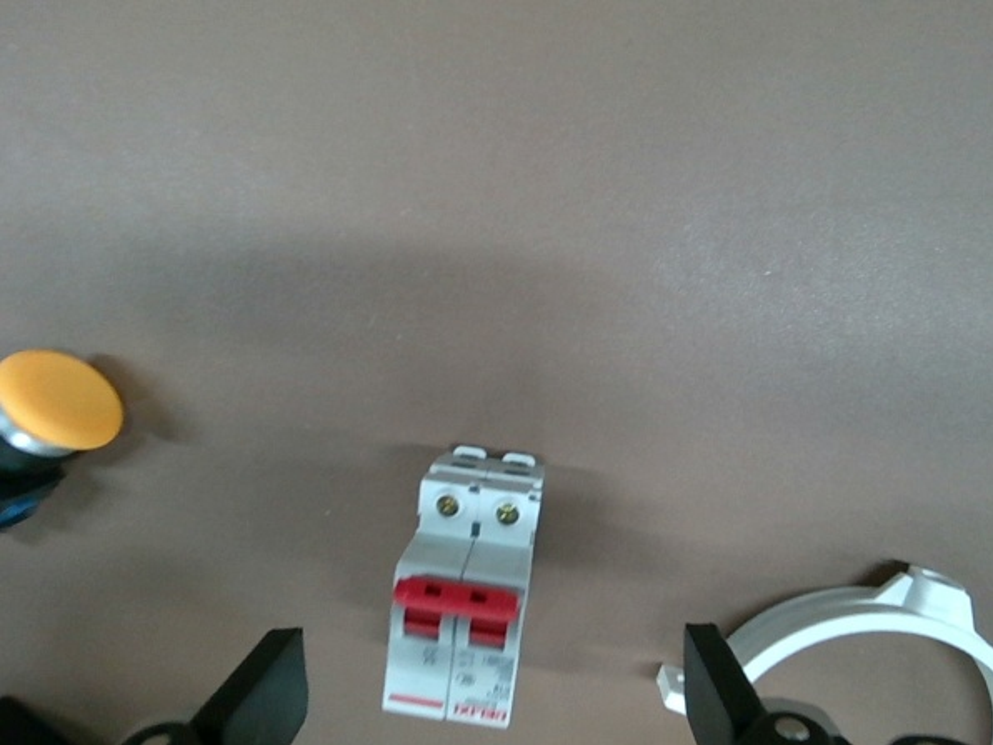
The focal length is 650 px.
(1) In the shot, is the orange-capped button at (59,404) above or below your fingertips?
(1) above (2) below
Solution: (1)
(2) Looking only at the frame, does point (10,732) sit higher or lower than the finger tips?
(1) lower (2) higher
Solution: (1)
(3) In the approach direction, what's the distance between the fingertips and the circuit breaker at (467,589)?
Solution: 5 mm.
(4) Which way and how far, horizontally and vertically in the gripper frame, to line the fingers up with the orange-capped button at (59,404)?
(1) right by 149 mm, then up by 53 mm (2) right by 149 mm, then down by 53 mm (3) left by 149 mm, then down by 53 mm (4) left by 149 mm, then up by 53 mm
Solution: (4)
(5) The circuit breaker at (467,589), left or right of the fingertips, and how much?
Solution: Left by 7 mm.
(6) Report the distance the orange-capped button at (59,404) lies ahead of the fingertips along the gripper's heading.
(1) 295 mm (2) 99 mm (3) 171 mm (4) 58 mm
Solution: (4)
